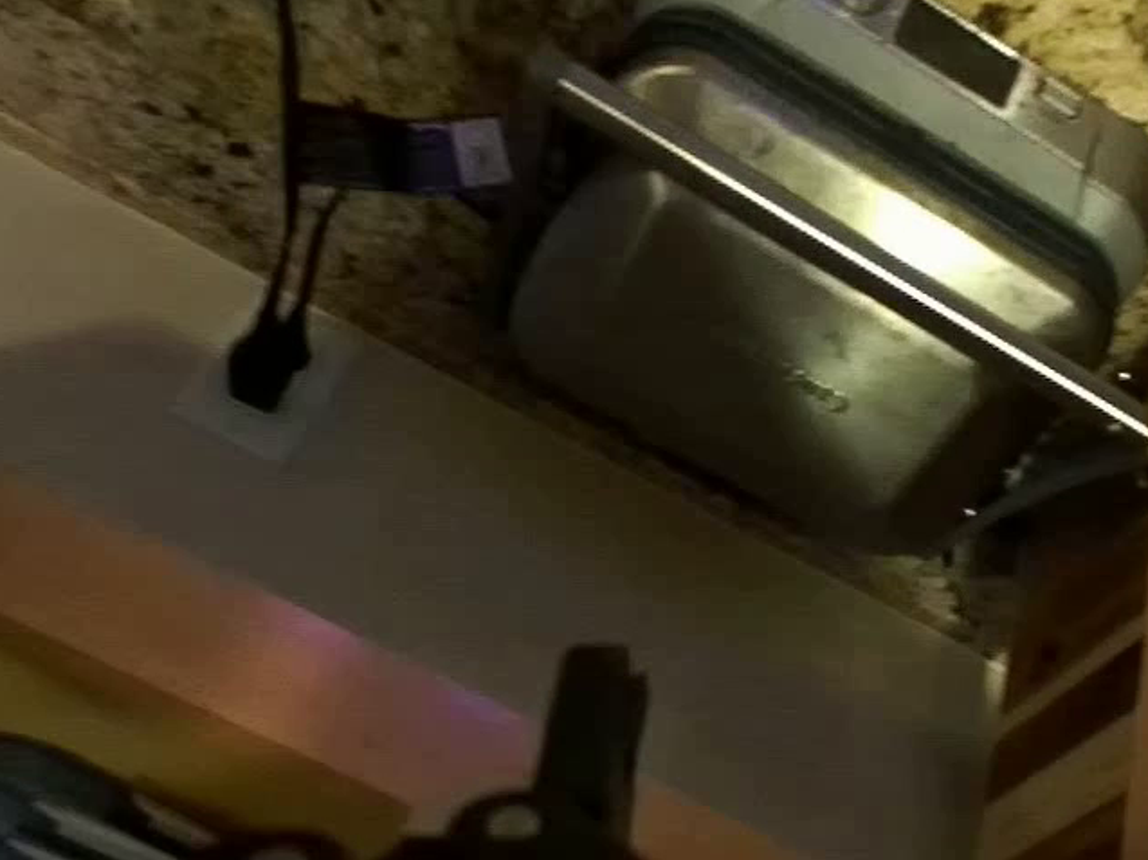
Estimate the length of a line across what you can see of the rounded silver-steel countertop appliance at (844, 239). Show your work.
Actual span: about 27.4 cm
Edges: (705, 469), (973, 27)
Span in pixels = sqrt((973 - 705)^2 + (469 - 27)^2) = 517 px
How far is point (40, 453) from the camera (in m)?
0.71
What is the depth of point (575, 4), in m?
0.74
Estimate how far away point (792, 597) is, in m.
0.87
